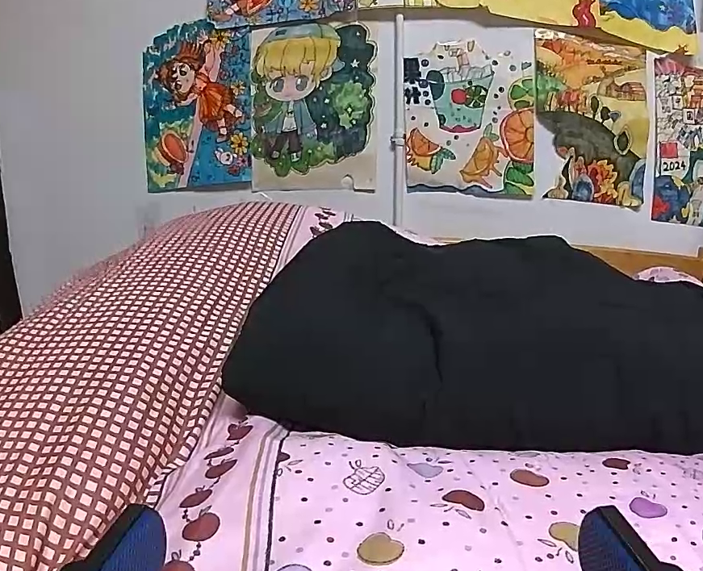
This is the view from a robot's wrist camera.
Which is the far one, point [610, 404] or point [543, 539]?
point [610, 404]
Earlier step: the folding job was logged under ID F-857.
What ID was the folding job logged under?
F-857
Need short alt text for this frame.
A black cloth item lies on a pink patterned bed beneath a wall of colorful children's drawings.
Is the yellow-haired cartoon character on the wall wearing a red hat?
No, the hat is blue-green.
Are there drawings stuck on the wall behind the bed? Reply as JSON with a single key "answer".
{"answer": "yes"}
